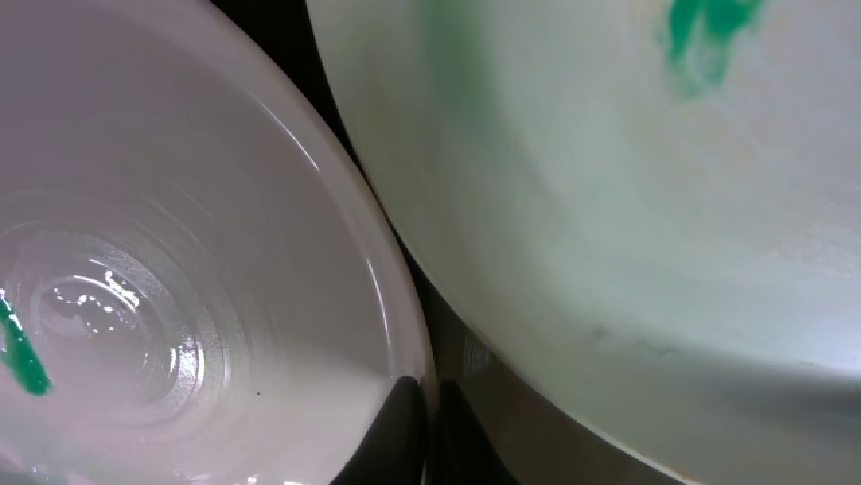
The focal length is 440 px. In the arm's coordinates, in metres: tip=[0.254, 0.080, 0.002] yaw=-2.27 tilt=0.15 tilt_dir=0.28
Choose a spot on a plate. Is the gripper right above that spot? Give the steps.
Plate: at (205, 276)
Where the gripper would land: (431, 372)
Gap right in the picture: about -0.053 m
Gap up in the picture: about 0.023 m
Picture right, in the arm's axes = (cos(yaw), sin(yaw)) = (cos(-2.27), sin(-2.27)) = (-0.644, -0.765)
Picture up, in the arm's axes = (-sin(yaw), cos(yaw)) = (0.765, -0.644)
Move = gap right * picture right + gap up * picture up = -0.053 * (-0.644, -0.765) + 0.023 * (0.765, -0.644) = (0.052, 0.026) m
New position = tip + move = (0.254, 0.080) + (0.052, 0.026) = (0.306, 0.106) m
Distance to move = sqrt(0.052^2 + 0.026^2) = 0.058 m
Lined up (within 0.02 m)? 0.058 >= 0.02, so no
